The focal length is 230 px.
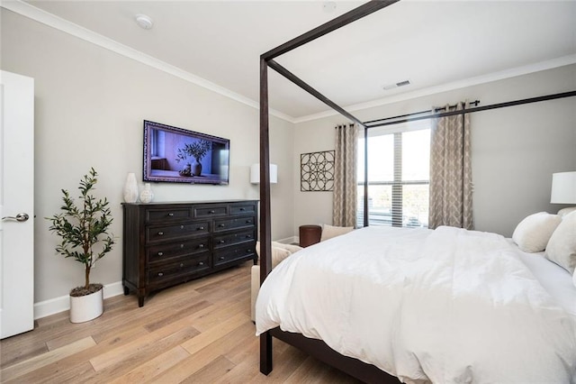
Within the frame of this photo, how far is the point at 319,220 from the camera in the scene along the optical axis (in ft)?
15.2

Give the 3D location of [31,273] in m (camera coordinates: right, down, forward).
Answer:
(-2.10, 0.67, 1.88)

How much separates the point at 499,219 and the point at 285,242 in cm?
345

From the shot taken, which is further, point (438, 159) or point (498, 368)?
point (438, 159)

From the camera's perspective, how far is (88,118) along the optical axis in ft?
7.71

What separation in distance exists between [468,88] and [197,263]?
170 inches

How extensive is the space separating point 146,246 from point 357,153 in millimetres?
3481

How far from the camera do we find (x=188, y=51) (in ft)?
8.65

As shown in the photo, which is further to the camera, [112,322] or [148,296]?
[148,296]

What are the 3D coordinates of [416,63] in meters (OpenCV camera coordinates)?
(1.58, -1.58, 2.84)

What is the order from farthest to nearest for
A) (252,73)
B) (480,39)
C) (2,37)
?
(252,73) → (480,39) → (2,37)

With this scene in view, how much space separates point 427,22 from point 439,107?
1575 mm

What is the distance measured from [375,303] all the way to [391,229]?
1688 millimetres

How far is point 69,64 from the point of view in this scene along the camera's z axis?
2232 mm

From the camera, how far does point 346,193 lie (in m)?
4.18

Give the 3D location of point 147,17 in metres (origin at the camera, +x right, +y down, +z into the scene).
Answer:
(-1.29, -1.60, 2.11)

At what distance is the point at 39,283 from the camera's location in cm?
207

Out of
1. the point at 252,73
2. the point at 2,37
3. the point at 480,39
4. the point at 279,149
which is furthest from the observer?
the point at 279,149

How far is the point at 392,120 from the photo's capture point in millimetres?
3775

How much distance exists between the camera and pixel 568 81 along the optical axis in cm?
271

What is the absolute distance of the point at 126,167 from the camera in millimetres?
2607

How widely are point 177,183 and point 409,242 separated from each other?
2.76 m

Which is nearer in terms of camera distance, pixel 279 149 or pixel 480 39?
pixel 480 39
